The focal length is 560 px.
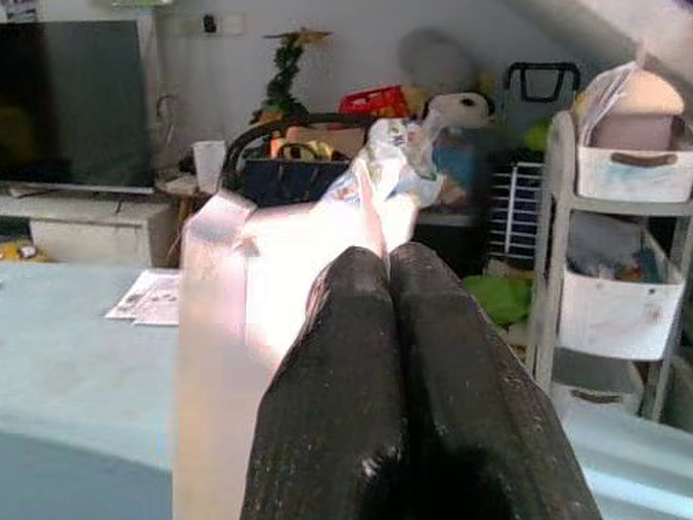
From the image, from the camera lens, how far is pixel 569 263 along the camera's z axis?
1.213m

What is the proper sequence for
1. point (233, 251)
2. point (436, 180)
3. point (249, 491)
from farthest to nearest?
point (436, 180) > point (233, 251) > point (249, 491)

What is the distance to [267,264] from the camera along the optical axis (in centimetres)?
12.7

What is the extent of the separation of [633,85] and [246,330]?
110.4 cm

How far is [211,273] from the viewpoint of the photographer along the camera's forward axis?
0.127 m

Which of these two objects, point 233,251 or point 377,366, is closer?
point 377,366

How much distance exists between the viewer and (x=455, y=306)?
7.3 centimetres

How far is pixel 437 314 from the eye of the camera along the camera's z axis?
7.1 cm

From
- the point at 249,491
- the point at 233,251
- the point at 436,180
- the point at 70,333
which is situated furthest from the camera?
the point at 436,180

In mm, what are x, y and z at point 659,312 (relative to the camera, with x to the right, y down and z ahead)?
(562, 94, 1023)

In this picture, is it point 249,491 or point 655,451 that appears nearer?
point 249,491

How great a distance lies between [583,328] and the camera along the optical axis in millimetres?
1075

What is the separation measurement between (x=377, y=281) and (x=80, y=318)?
103.5 cm

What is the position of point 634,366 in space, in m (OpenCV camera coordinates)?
(0.629, 0.232, 1.250)

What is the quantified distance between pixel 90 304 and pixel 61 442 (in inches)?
24.95

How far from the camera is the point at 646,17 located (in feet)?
3.623

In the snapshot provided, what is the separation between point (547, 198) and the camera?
1326 millimetres

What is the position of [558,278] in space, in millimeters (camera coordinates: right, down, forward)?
(413, 36, 1104)

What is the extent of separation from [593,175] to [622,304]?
241 millimetres

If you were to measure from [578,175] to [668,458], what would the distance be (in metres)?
0.502

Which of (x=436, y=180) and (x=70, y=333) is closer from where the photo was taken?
(x=70, y=333)

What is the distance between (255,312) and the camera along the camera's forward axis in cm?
12.3
